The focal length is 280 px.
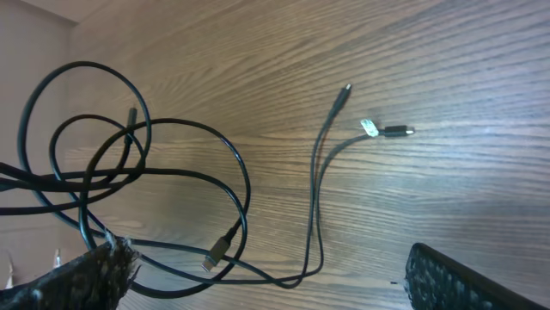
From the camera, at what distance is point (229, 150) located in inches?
17.04

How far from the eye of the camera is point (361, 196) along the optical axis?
0.309m

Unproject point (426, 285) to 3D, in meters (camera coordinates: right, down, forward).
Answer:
(0.047, 0.040, 0.084)

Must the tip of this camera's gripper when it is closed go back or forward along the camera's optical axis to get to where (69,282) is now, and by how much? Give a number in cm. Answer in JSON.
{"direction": "back", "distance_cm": 2.7}

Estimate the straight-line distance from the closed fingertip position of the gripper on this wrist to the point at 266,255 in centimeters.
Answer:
30.5

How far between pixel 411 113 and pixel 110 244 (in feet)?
0.929

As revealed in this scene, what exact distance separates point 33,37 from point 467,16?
1.047 meters

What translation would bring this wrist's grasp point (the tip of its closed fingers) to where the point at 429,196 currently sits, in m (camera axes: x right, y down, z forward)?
(0.153, 0.007, 0.175)

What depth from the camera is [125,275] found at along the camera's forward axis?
3.65 inches

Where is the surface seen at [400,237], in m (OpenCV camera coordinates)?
(0.131, 0.085, 0.283)

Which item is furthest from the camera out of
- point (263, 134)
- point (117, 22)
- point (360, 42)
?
point (117, 22)

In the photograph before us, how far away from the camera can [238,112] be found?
0.426 m

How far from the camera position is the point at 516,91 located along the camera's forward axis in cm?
23.5

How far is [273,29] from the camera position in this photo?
0.392 meters

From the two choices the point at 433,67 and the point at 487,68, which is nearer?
the point at 487,68

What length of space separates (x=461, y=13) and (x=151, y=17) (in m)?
0.568

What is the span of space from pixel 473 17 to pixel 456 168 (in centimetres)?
14.0

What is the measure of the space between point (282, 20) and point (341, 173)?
22.6 centimetres

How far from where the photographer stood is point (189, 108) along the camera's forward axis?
497 millimetres

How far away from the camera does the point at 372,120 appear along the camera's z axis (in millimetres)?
306

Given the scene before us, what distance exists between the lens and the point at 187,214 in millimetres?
486

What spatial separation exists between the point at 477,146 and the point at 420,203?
0.072 m

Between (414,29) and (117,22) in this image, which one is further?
(117,22)

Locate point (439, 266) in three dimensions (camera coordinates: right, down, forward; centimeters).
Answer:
(4.7, 3.2, 7.8)

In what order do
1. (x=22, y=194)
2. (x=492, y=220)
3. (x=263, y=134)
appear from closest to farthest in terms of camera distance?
(x=492, y=220) < (x=263, y=134) < (x=22, y=194)

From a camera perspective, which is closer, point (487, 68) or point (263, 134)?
point (487, 68)

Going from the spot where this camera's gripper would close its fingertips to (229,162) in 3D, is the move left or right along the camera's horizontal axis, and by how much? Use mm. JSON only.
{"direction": "left", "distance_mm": 65}
